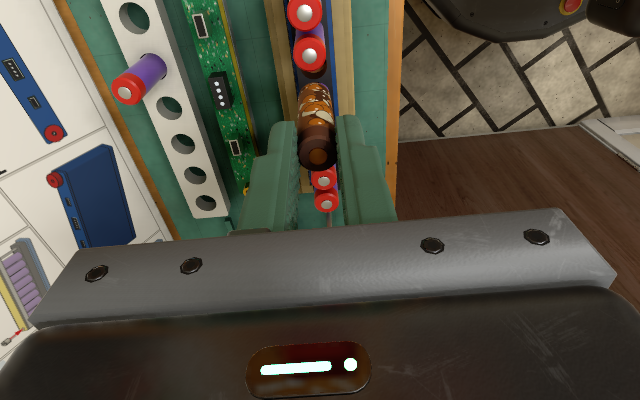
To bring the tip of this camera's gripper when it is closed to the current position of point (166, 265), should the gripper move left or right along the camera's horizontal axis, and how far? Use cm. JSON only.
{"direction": "left", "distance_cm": 3.1}

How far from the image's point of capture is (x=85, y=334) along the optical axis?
0.206 feet

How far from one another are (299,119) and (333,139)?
2.8 centimetres

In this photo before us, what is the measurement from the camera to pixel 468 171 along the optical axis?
1073 mm

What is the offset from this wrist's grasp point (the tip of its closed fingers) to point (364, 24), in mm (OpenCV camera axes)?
(34, -101, 98)

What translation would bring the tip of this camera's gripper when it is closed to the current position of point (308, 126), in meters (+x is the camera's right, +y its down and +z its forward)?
(-0.004, -0.004, -0.007)

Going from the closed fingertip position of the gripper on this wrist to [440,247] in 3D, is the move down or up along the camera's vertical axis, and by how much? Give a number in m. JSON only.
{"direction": "down", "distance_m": 0.038}

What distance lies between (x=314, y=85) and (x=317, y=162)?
61mm

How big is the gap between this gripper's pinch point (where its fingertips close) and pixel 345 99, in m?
0.129

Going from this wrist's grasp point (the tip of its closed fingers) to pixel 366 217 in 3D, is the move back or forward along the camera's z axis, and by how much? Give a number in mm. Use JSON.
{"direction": "back", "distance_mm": 63}

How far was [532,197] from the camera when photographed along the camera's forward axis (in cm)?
95.2

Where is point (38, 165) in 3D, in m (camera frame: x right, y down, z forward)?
(-0.210, -0.026, 0.261)

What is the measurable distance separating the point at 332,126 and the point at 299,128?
0.050 feet

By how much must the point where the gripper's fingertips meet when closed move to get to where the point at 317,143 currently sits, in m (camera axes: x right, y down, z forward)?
(0.000, 0.005, -0.014)

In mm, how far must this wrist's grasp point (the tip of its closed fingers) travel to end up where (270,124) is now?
158

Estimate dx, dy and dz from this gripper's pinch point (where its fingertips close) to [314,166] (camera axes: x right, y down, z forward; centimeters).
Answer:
(-0.1, 1.4, -0.7)

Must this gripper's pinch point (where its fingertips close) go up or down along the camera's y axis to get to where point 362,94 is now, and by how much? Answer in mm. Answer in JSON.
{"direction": "up", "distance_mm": 60}

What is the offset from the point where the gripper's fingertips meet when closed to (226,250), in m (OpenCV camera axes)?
(-0.019, 0.040, -0.085)

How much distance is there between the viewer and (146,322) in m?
0.064

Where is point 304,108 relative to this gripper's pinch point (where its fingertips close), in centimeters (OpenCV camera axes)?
(-0.6, -1.6, 1.0)
